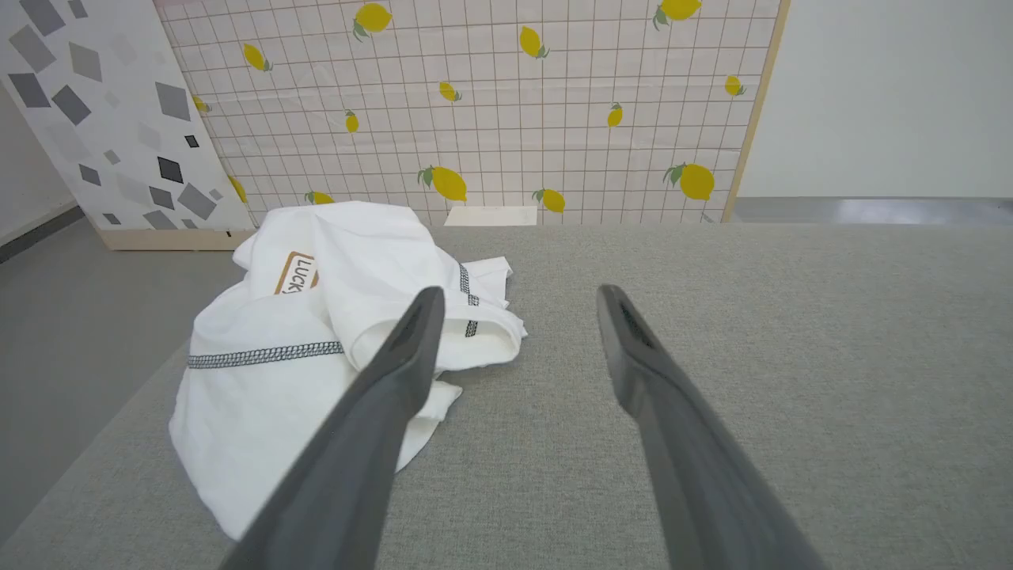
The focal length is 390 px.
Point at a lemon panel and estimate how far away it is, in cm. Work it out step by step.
Position in the image: (555, 119)
Endpoints: (204, 113), (758, 113)
Size in pixels = 758 - 204 = 554 px
Real size ~ 124.3 cm
Distance from the camera = focal length * real size / size in pixels = 390 * 124.3 / 554 = 87.5 cm
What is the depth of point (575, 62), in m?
0.78
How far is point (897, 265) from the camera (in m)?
0.34
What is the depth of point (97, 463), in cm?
24.6
